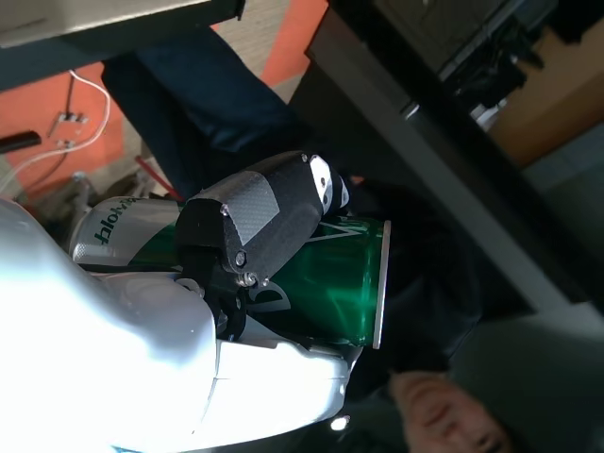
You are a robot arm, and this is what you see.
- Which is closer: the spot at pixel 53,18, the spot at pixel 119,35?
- The spot at pixel 53,18, by the look of it.
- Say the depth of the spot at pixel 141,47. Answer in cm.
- Looks like 46.6 centimeters.
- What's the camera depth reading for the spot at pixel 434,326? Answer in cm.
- Approximately 66.5 centimeters.
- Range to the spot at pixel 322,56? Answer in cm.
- It's 303.1 centimeters away.
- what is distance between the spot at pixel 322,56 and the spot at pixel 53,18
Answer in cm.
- Close to 306.4 centimeters.
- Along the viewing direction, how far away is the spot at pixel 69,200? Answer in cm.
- Maybe 222.0 centimeters.
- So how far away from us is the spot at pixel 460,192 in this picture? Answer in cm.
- Maybe 275.2 centimeters.
